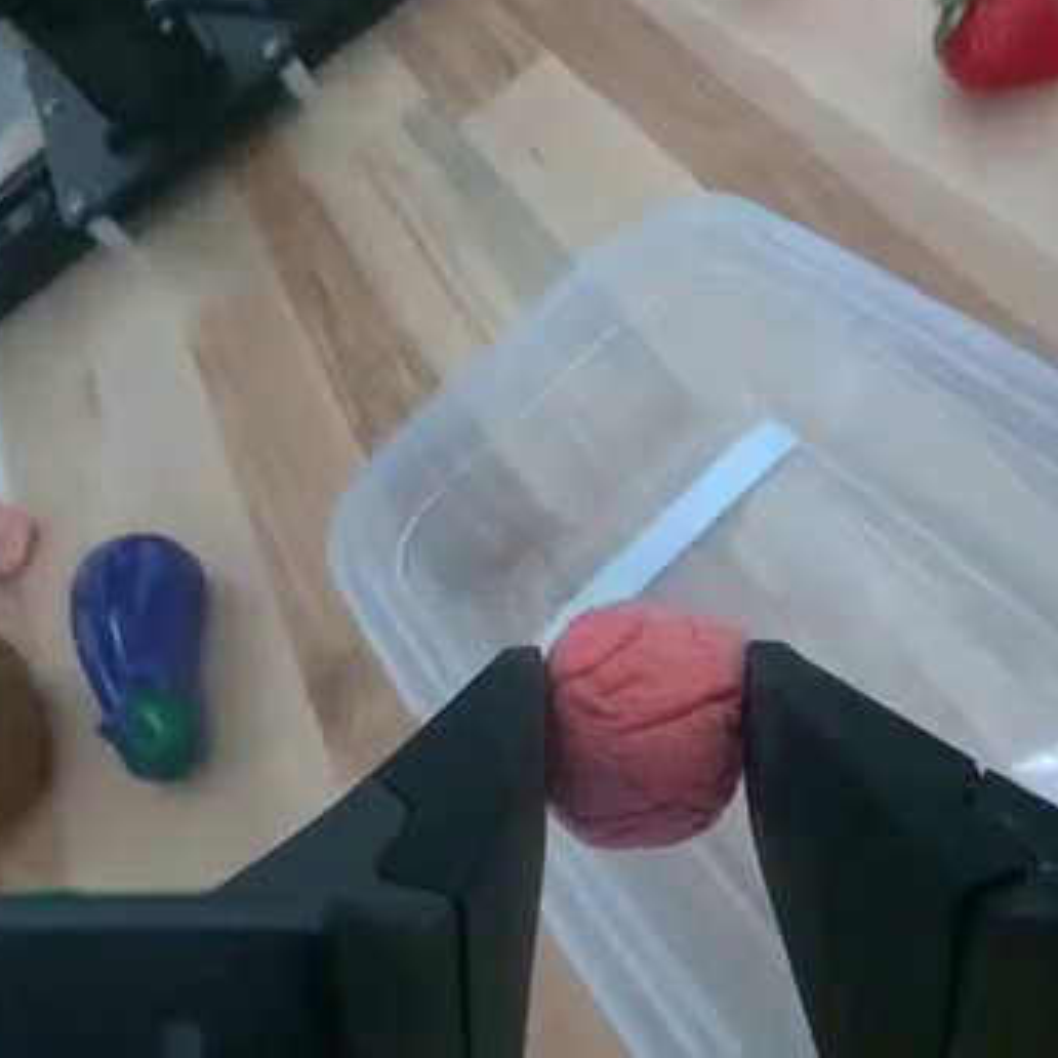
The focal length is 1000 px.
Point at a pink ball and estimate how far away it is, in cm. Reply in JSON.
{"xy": [644, 721], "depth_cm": 9.8}
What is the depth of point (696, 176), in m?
0.305
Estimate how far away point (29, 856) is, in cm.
28.9
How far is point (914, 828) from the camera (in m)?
0.066
